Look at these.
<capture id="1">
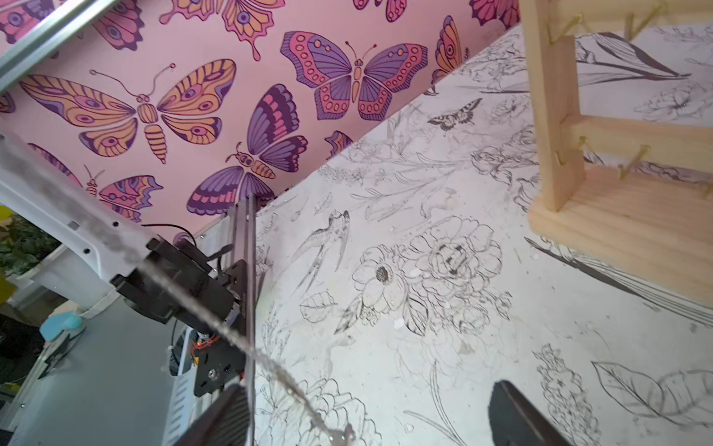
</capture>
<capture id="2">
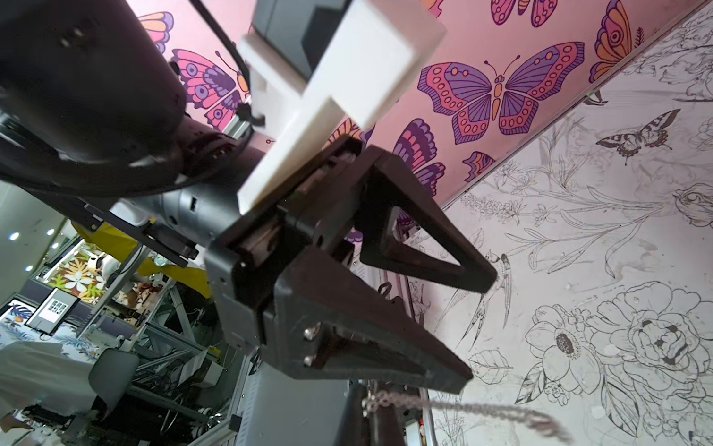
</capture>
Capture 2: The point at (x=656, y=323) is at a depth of thirty centimetres.
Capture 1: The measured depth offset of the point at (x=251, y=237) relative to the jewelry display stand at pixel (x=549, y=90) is thirty-six centimetres.
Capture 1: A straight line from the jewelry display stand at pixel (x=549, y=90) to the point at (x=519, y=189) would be fourteen centimetres long.
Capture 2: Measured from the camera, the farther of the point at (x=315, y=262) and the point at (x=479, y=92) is the point at (x=479, y=92).
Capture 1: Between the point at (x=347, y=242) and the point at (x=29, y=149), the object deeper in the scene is the point at (x=347, y=242).
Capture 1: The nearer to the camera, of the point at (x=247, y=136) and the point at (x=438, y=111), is the point at (x=438, y=111).
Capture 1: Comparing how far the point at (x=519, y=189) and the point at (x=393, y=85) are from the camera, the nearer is the point at (x=519, y=189).
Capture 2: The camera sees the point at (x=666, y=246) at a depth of thirty-two centimetres.
